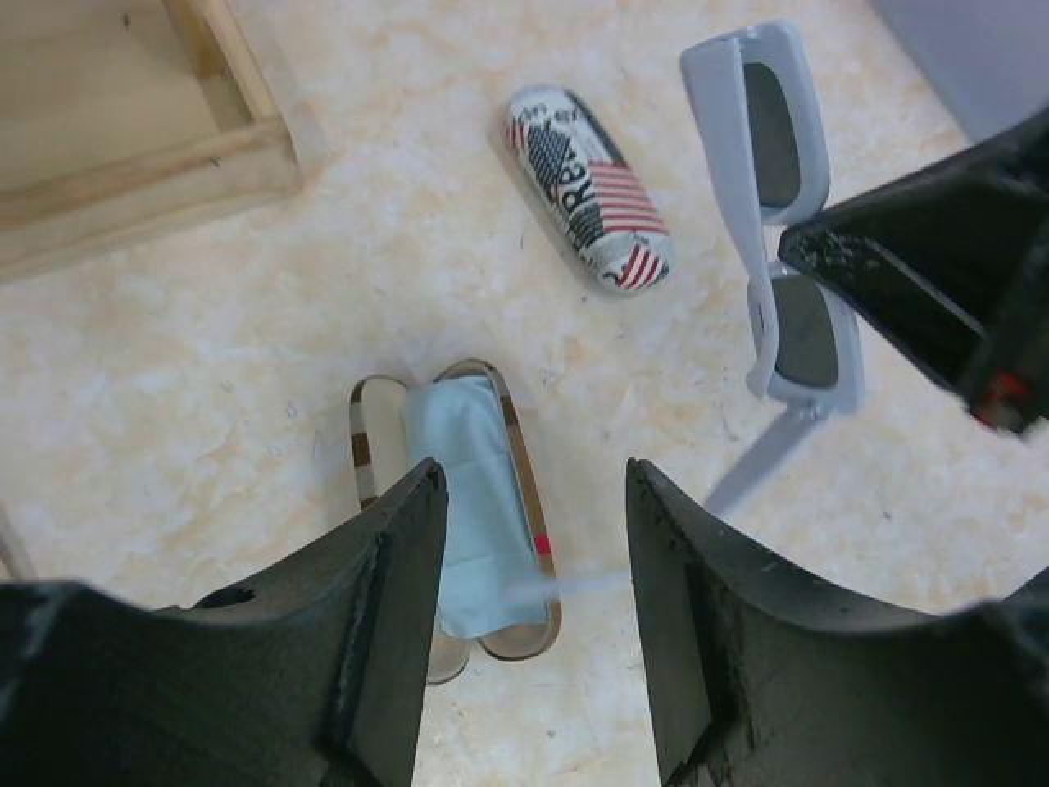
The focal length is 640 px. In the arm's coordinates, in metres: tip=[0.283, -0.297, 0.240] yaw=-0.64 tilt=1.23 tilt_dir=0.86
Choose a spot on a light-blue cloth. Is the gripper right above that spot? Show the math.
Light-blue cloth: pixel (453, 417)
Where the gripper would land: (466, 562)
Gap right in the picture ≈ -0.011 m
Gap up in the picture ≈ 0.075 m
Picture right, in the arm's axes = (cos(yaw), sin(yaw)) = (cos(-0.64), sin(-0.64)) = (0.802, -0.597)
Picture up, in the arm's axes = (-sin(yaw), cos(yaw)) = (0.597, 0.802)
Move = gap right * picture right + gap up * picture up = -0.011 * (0.802, -0.597) + 0.075 * (0.597, 0.802) = (0.036, 0.067) m
Goal = tip + move = (0.283, -0.297) + (0.036, 0.067) = (0.319, -0.230) m
Distance to move = sqrt(0.036^2 + 0.067^2) = 0.076 m
Lined up (within 0.02 m)? 0.076 >= 0.02, so no
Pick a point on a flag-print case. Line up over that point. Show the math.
Flag-print case: pixel (607, 213)
Where the gripper would land: (466, 562)
Gap right in the picture ≈ 0.080 m
Gap up in the picture ≈ 0.213 m
Picture right, in the arm's axes = (cos(yaw), sin(yaw)) = (cos(-0.64), sin(-0.64)) = (0.802, -0.597)
Picture up, in the arm's axes = (-sin(yaw), cos(yaw)) = (0.597, 0.802)
Move = gap right * picture right + gap up * picture up = 0.080 * (0.802, -0.597) + 0.213 * (0.597, 0.802) = (0.191, 0.123) m
Goal = tip + move = (0.283, -0.297) + (0.191, 0.123) = (0.474, -0.174) m
Distance to move = sqrt(0.191^2 + 0.123^2) = 0.227 m
Lined up already (within 0.02 m)? 0.227 >= 0.02, so no
